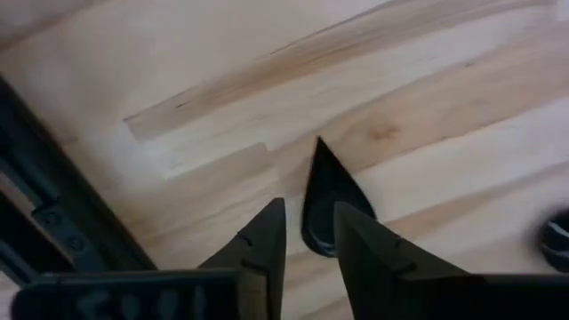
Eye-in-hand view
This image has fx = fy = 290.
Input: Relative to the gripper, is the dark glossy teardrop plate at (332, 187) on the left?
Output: no
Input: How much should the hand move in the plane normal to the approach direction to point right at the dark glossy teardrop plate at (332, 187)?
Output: right: 1.9cm and down: 2.3cm
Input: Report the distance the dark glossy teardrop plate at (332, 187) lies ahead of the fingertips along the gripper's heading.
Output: 7.4cm
